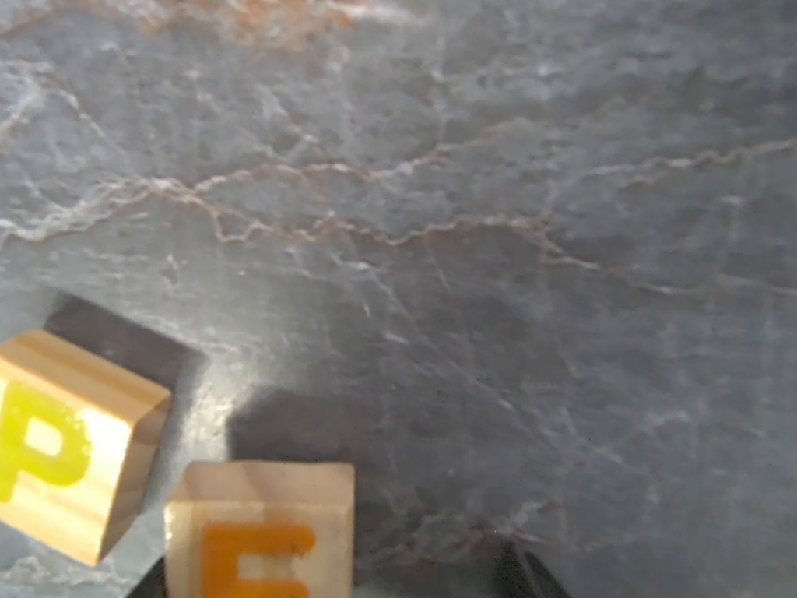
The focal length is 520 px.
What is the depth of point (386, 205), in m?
0.087
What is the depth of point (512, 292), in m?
0.087
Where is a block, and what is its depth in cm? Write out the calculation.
Position in the image: (257, 520)
Opposite edges: (167, 572), (352, 576)
Size in the image = √((352 - 167)² + (576 - 572)²) = 185 px
Actual size ≈ 2.9 cm
Depth = focal length × actual size / size in the image = 520 × 2.9 / 185 = 8.2 cm
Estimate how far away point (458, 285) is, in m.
0.088
